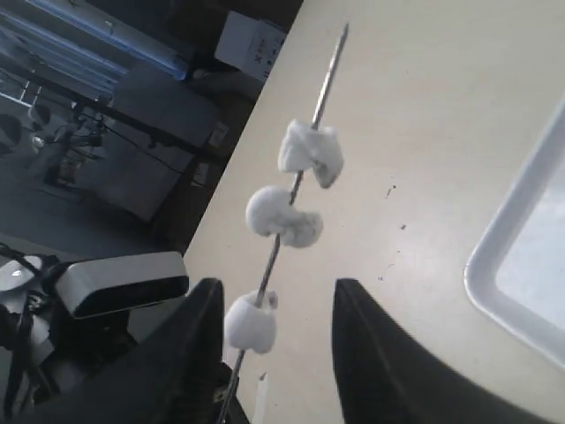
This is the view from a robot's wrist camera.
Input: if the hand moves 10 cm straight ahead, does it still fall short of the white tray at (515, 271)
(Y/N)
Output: Y
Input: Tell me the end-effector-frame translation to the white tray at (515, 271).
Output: 0.160 m right, 0.081 m down and 0.157 m forward
